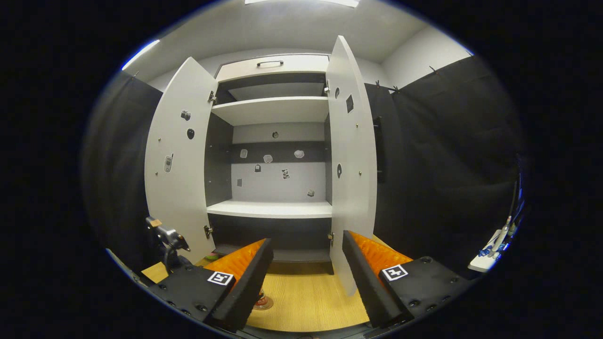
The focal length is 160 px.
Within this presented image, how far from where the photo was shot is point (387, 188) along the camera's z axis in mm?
922

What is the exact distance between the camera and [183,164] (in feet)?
1.195

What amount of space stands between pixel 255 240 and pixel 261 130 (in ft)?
2.097

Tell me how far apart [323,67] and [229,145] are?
2.043ft

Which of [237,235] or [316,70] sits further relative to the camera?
[237,235]

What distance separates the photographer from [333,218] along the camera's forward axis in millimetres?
489

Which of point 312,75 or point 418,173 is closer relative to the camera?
point 312,75

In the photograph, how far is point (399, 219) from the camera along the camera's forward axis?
35.70 inches

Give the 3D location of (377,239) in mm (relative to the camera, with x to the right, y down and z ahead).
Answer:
(503, 503, 826)

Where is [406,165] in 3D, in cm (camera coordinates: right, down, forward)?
(77.5, -6.5, 91.5)

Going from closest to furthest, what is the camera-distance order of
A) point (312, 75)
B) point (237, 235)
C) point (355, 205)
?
point (355, 205), point (312, 75), point (237, 235)

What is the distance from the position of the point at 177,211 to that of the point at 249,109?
50.4 centimetres

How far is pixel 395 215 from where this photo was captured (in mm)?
913

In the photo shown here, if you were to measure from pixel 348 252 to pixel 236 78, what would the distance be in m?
0.717

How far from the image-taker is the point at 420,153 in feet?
2.616

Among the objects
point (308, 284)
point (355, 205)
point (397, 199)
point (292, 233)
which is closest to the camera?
point (355, 205)

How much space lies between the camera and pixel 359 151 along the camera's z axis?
26.3 centimetres

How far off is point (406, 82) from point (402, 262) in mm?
1964

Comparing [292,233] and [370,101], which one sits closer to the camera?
[292,233]

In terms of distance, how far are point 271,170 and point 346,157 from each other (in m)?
0.506

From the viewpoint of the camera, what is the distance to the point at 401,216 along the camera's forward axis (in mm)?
905

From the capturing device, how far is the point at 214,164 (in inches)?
22.48

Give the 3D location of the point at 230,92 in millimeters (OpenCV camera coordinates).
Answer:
(-363, -460, 594)
